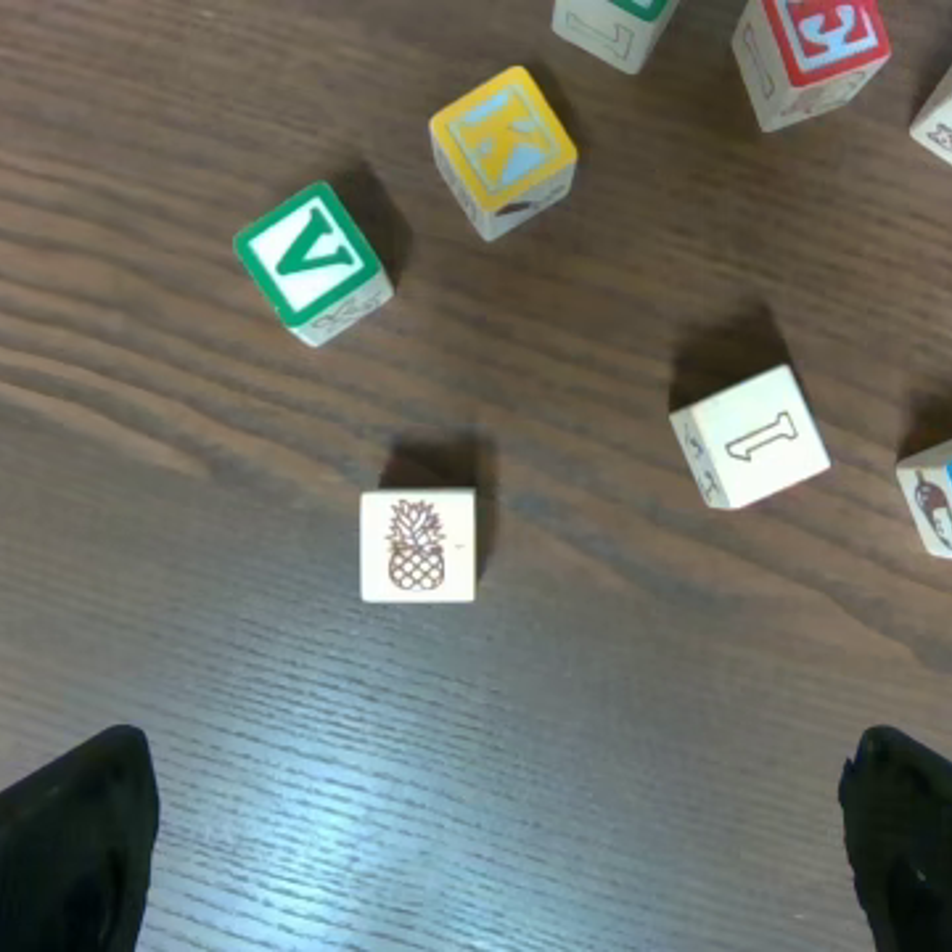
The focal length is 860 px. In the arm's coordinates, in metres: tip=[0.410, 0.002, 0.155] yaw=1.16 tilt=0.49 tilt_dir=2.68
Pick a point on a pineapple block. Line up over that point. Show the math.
Pineapple block: at (419, 519)
Spot straight below the gripper: (475, 607)
Error right in the image ≈ -0.016 m
Error up in the image ≈ 0.027 m
Image right, in the arm's axes = (cos(yaw), sin(yaw)) = (cos(1.16), sin(1.16)) = (0.399, 0.917)
Image up, in the arm's axes = (-sin(yaw), cos(yaw)) = (-0.917, 0.399)
Move = error right * image right + error up * image up = -0.016 * (0.399, 0.917) + 0.027 * (-0.917, 0.399) = (-0.031, -0.004) m
Goal = tip + move = (0.410, 0.002) + (-0.031, -0.004) = (0.379, -0.002) m
Length of the move = sqrt((-0.031)^2 + (-0.004)^2) = 0.031 m
Lined up before moving (within 0.02 m)? 0.031 >= 0.02, so no
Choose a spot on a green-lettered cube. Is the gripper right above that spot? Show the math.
Green-lettered cube: at (308, 255)
Spot straight below the gripper: (475, 607)
Error right in the image ≈ -0.045 m
Error up in the image ≈ 0.097 m
Image right, in the arm's axes = (cos(yaw), sin(yaw)) = (cos(1.16), sin(1.16)) = (0.399, 0.917)
Image up, in the arm's axes = (-sin(yaw), cos(yaw)) = (-0.917, 0.399)
Move = error right * image right + error up * image up = -0.045 * (0.399, 0.917) + 0.097 * (-0.917, 0.399) = (-0.107, -0.003) m
Goal = tip + move = (0.410, 0.002) + (-0.107, -0.003) = (0.303, -0.001) m
Length of the move = sqrt((-0.107)^2 + (-0.003)^2) = 0.107 m
Lined up (within 0.02 m)? 0.107 >= 0.02, so no
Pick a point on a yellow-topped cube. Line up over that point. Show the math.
Yellow-topped cube: at (506, 154)
Spot straight below the gripper: (475, 607)
Error right in the image ≈ 0.007 m
Error up in the image ≈ 0.124 m
Image right, in the arm's axes = (cos(yaw), sin(yaw)) = (cos(1.16), sin(1.16)) = (0.399, 0.917)
Image up, in the arm's axes = (-sin(yaw), cos(yaw)) = (-0.917, 0.399)
Move = error right * image right + error up * image up = 0.007 * (0.399, 0.917) + 0.124 * (-0.917, 0.399) = (-0.111, 0.056) m
Goal = tip + move = (0.410, 0.002) + (-0.111, 0.056) = (0.299, 0.058) m
Length of the move = sqrt((-0.111)^2 + 0.056^2) = 0.124 m
Lined up before moving (within 0.02 m)? 0.124 >= 0.02, so no
